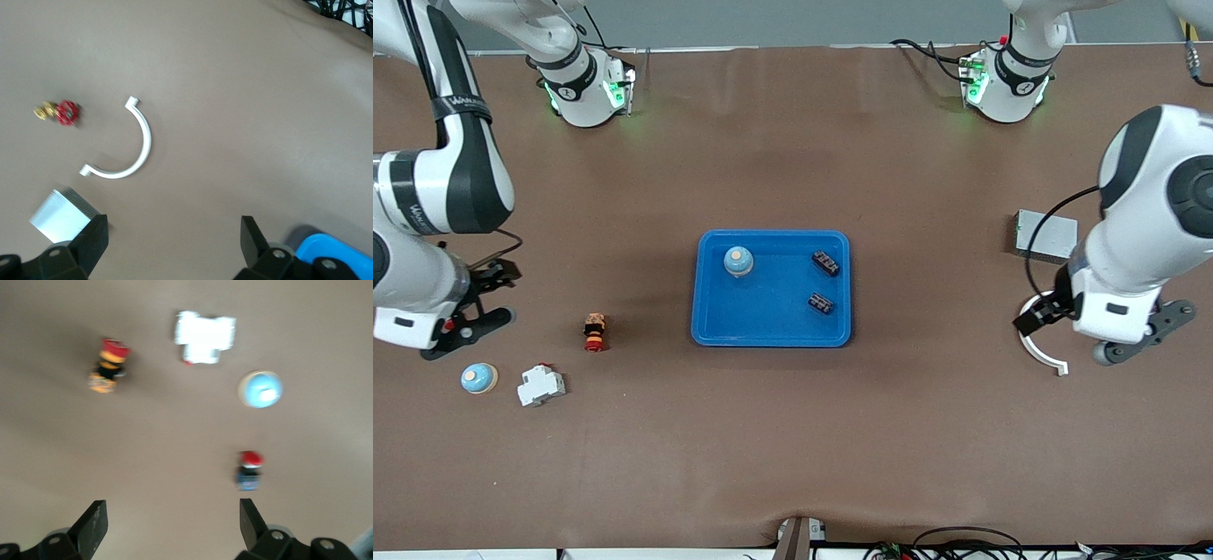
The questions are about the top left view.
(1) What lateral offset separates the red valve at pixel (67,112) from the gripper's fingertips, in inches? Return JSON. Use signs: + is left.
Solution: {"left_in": 9.2}
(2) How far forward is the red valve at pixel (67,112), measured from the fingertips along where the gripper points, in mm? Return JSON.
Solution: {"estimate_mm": 296}
